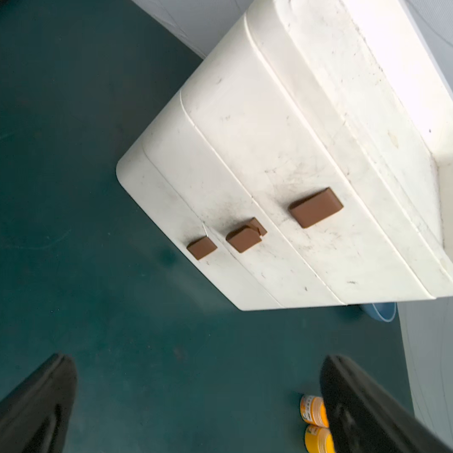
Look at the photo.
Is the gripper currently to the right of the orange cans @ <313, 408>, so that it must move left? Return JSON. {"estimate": false}
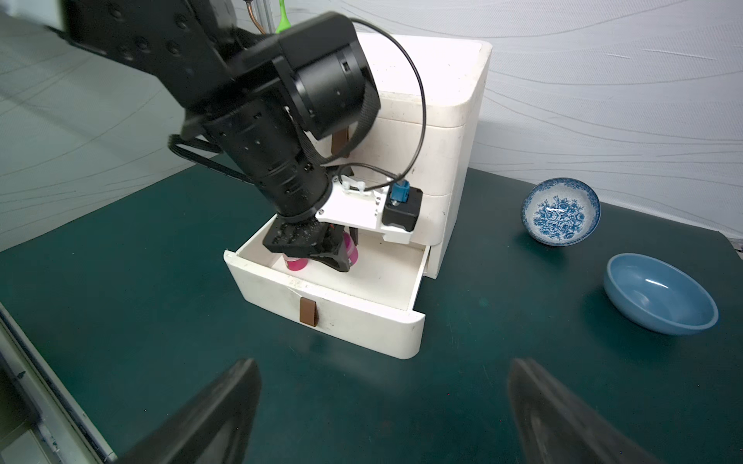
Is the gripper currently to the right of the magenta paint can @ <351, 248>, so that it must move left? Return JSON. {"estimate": true}
